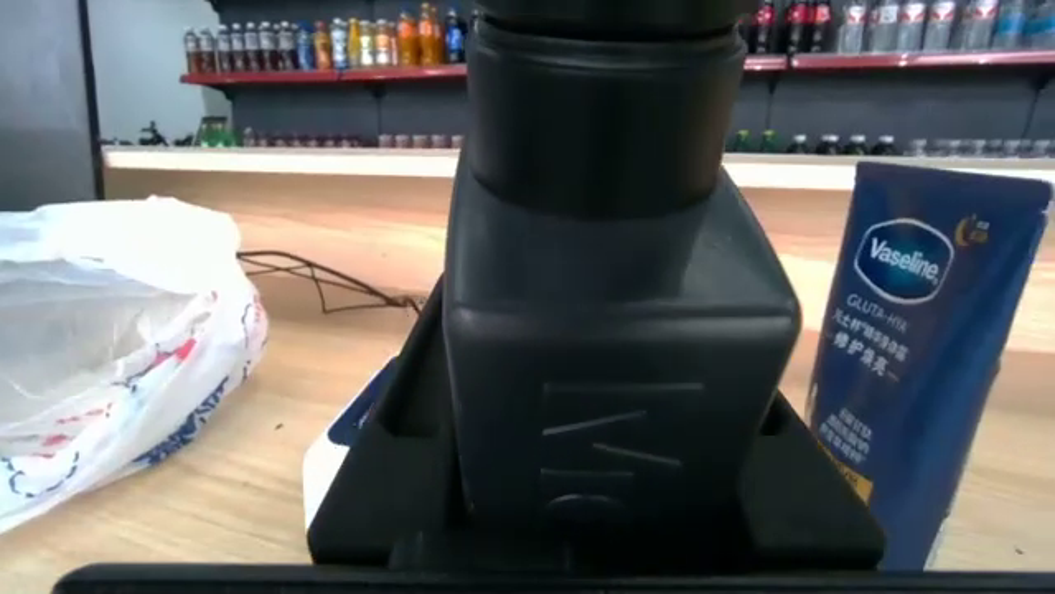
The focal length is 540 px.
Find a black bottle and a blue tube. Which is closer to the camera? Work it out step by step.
Black bottle: at (602, 314), depth ~ 5.6 cm
Blue tube: at (923, 330), depth ~ 19.7 cm
Comparison: 5.6 < 19.7
Answer: black bottle
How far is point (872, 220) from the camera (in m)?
0.22
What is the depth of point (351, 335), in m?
0.55
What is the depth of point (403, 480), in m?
0.07
